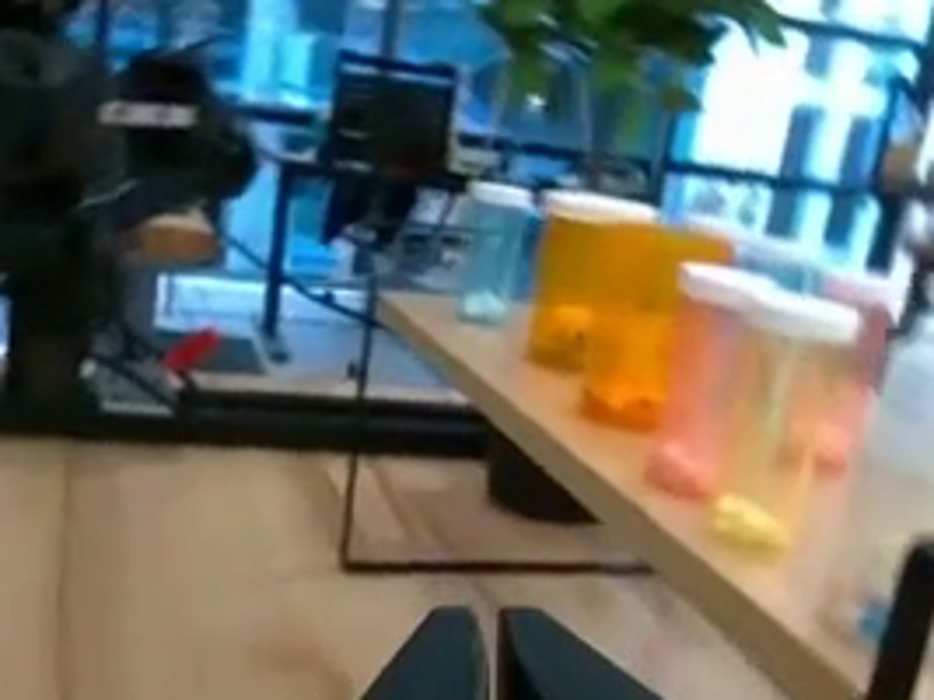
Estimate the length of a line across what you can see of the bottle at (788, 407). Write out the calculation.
Physical size ≈ 6.3 cm
Endpoints: (757, 548), (813, 299)
Size in the image = √((813 − 757)² + (548 − 299)²) = 255 px
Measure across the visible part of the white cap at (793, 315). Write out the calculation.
Physical size ≈ 2.7 cm
Endpoints: (746, 306), (860, 328)
Size in the image = √((860 − 746)² + (328 − 306)²) = 116 px
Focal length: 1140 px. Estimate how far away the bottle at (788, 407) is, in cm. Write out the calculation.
Distance = focal length × physical size ÷ size in the image = 1140 × 6.3 ÷ 255 = 28.2 cm
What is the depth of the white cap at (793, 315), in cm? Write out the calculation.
Distance = focal length × physical size ÷ size in the image = 1140 × 2.7 ÷ 116 = 26.5 cm
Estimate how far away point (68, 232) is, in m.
0.684
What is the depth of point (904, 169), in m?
4.387
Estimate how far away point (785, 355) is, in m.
0.279
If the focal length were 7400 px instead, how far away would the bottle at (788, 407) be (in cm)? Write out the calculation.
Distance = focal length × physical size ÷ size in the image = 7400 × 6.3 ÷ 255 = 182.8 cm
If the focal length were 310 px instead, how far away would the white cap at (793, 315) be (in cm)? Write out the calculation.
Distance = focal length × physical size ÷ size in the image = 310 × 2.7 ÷ 116 = 7.2 cm
